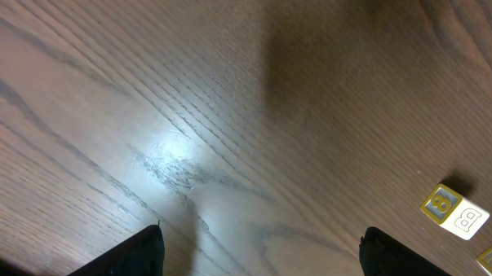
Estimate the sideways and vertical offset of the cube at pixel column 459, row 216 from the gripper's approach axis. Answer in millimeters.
158 millimeters to the right, then 69 millimeters down
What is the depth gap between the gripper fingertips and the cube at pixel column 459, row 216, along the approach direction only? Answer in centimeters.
9.3 centimeters
